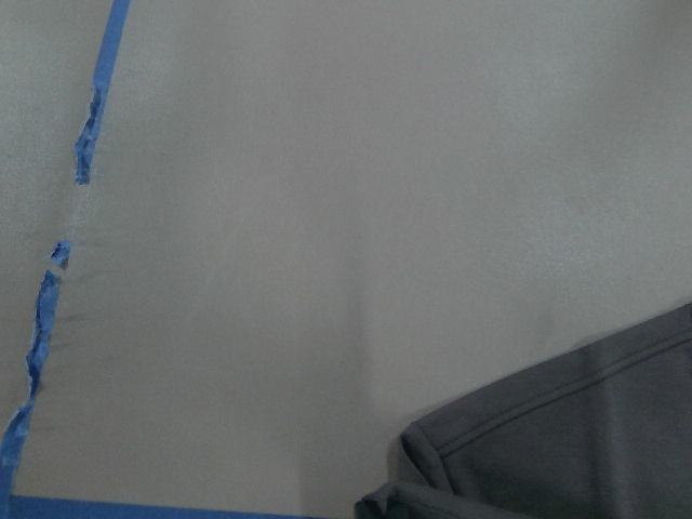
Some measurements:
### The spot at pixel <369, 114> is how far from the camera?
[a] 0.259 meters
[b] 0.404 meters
a

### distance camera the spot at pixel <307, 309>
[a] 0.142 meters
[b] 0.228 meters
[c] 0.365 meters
b

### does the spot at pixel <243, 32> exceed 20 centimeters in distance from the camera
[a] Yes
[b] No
a

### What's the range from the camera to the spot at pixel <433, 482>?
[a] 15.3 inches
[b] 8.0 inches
b

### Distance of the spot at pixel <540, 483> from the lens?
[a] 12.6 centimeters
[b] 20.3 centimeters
b

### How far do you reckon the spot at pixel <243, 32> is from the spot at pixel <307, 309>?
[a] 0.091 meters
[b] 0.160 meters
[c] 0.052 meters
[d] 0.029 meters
b

